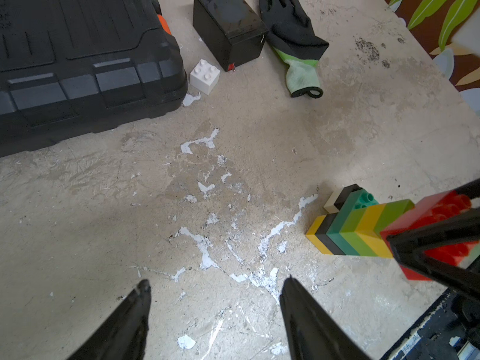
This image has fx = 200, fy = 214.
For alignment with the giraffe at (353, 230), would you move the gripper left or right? right
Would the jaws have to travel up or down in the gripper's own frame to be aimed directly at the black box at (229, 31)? up
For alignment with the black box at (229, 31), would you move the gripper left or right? right
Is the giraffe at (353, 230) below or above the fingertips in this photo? above
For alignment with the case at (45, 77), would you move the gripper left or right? left
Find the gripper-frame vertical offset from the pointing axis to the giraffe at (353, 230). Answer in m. down by 0.042m
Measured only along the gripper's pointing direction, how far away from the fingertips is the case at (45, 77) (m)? 0.130m
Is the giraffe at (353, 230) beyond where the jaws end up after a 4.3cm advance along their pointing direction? yes
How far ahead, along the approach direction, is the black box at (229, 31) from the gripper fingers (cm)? 26.9cm
